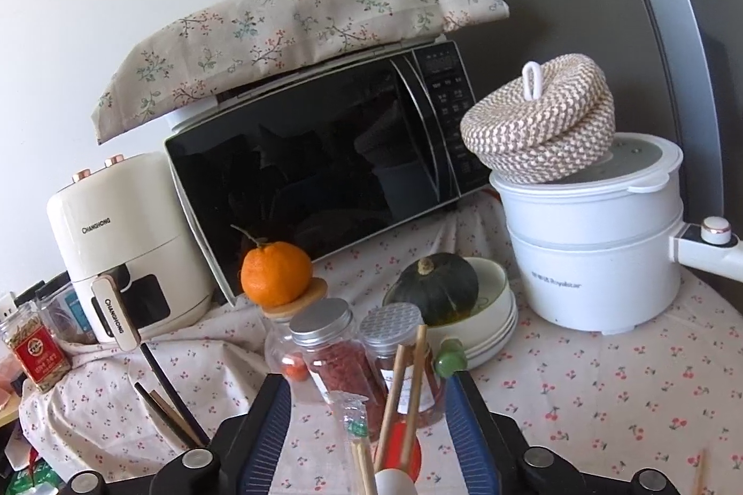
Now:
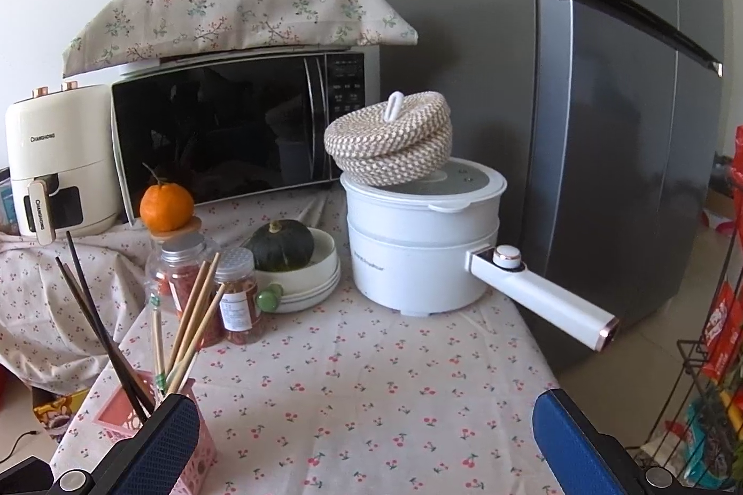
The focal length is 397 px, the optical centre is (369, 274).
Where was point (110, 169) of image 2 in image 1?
[189, 245]
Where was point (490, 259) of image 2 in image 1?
[699, 238]
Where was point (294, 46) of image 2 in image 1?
[374, 48]
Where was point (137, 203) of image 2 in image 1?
[236, 277]
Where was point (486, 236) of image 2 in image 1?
[679, 214]
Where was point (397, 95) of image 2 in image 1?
[532, 65]
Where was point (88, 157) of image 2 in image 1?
[158, 237]
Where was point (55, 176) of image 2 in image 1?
[123, 267]
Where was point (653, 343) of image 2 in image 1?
out of view
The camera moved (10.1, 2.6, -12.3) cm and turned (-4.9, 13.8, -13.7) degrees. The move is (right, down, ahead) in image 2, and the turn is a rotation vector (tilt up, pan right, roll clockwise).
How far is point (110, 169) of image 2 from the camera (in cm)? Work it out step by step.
In image 1: (189, 245)
Lens distortion: too large to triangulate
Depth: about 64.2 cm
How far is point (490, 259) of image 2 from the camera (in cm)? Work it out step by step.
In image 1: (699, 238)
Lens distortion: too large to triangulate
Depth: about 49.0 cm
